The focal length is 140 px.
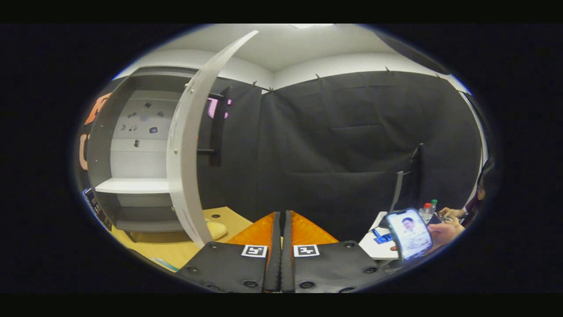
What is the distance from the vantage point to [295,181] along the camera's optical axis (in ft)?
3.73

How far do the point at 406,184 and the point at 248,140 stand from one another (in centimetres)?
135.4

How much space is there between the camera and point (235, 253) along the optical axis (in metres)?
0.06

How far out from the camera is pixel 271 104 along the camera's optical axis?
4.361ft

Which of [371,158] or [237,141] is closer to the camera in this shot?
[371,158]

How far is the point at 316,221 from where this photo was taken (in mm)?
1034

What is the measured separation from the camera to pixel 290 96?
1.24 m

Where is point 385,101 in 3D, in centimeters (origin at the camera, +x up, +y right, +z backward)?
(53.7, 75.6, -79.1)

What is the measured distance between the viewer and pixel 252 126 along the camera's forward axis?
4.334 ft

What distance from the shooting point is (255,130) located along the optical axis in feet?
4.42

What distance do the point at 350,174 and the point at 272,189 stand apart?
676 millimetres

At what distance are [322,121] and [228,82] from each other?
3.383 feet

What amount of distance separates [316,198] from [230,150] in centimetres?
83.5

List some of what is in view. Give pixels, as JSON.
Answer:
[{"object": "grey open cabinet", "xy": [103, 145]}, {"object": "open white cabinet door", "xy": [184, 149]}, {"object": "white shelf", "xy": [132, 186]}, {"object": "light wooden table", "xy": [167, 251]}]

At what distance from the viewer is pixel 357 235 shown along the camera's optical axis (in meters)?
0.86

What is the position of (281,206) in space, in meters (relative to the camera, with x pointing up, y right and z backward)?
(-0.417, -0.029, -1.198)

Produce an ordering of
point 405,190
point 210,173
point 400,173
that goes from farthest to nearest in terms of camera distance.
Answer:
point 210,173
point 405,190
point 400,173

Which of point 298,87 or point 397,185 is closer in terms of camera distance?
point 397,185
